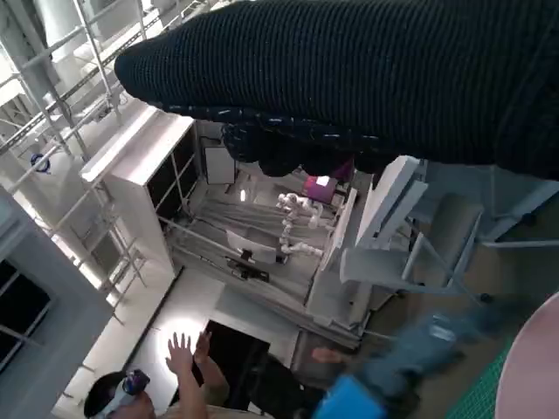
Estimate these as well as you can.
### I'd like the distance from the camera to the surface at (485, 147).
about 0.064 metres

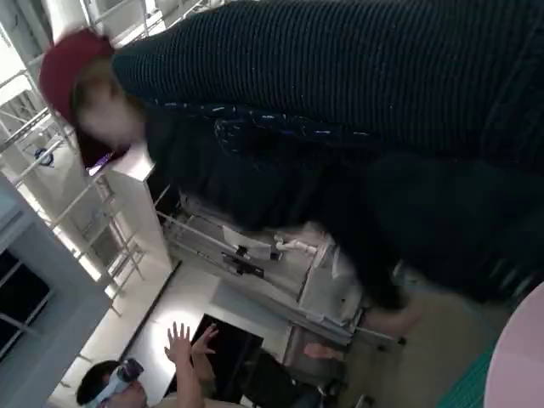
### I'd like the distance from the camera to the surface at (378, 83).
about 0.062 metres

